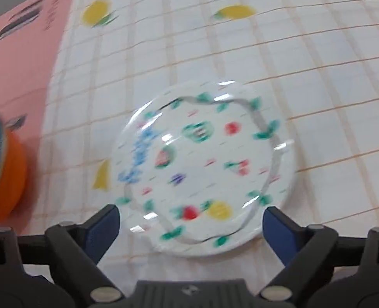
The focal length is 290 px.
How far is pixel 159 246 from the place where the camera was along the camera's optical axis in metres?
0.20

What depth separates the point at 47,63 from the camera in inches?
14.29

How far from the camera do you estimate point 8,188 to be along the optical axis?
0.751 feet

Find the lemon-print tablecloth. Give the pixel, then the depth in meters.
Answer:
(313, 36), 0.268 meters

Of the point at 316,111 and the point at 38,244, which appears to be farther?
the point at 316,111

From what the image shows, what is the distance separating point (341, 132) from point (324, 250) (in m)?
0.18

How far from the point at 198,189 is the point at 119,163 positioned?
0.07 m

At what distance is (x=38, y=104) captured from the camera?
331mm

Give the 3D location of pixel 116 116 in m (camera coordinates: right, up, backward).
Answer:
(-0.074, 0.038, -0.289)

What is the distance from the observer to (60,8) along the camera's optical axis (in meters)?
0.42

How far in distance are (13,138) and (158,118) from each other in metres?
0.15

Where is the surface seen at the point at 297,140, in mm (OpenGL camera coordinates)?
(90, 11, -230)

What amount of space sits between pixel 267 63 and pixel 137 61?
145 millimetres

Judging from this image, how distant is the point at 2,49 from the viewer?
43.1cm

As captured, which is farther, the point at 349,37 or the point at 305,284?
the point at 349,37

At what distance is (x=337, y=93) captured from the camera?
0.24 m

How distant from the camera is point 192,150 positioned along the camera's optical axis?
0.23m

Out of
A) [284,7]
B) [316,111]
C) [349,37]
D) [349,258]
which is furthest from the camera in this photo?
[284,7]
